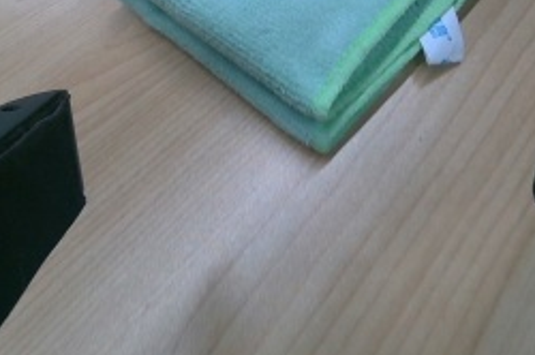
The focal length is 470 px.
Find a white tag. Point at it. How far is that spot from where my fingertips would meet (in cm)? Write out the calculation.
Where the fingertips would meet: pixel (320, 140), depth ≈ 11.2 cm
White tag: pixel (444, 39), depth ≈ 18.4 cm
Ahead = object depth − fingertip depth = 18.4 − 11.2 = 7.2 cm
Right of the fingertips ≈ 5.6 cm
Down from the fingertips ≈ -3.6 cm
Distance = √(ahead² + right² + down²) = √(7.2² + 5.6² + (-3.6)²) = 9.8 cm
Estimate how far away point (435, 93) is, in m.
0.19
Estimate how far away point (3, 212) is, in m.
0.07
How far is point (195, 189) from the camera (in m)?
0.17
